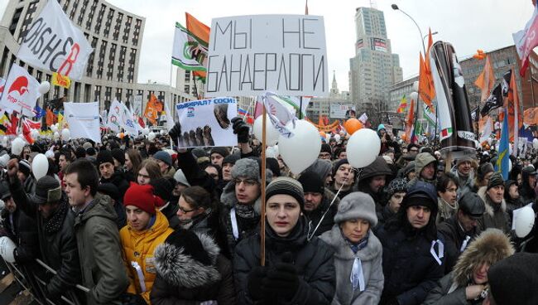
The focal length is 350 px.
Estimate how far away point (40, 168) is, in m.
4.520
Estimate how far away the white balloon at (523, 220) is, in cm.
334.5
